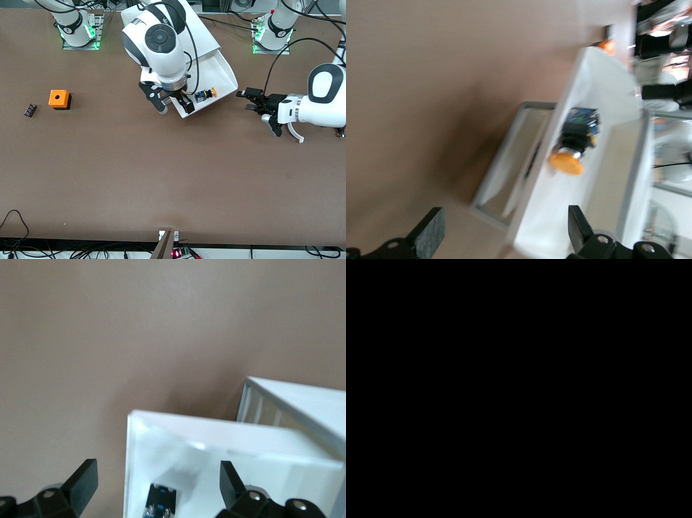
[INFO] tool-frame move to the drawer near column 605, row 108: right by 0.16 meters, up by 0.09 meters, forward by 0.23 meters
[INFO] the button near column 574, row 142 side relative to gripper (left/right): right
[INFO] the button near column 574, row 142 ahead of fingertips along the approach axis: 0.11 meters
